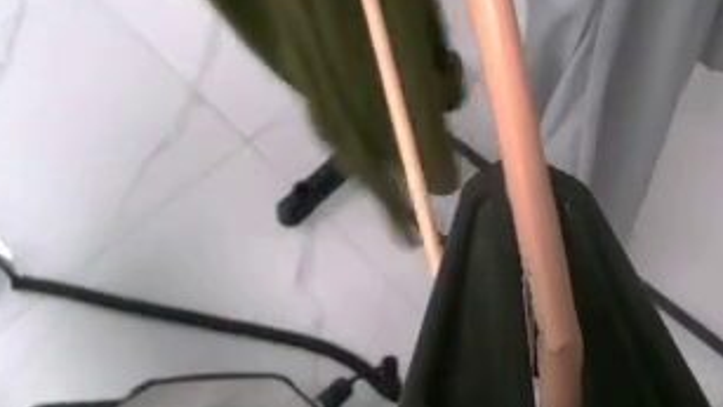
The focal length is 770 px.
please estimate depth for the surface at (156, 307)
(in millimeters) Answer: 1159 millimeters
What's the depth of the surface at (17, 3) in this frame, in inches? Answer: 56.7 inches
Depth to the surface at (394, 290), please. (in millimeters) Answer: 1148 millimeters
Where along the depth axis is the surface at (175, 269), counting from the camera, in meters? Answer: 1.186 meters
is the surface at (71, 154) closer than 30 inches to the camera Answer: No
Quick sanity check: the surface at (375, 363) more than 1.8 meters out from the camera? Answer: No
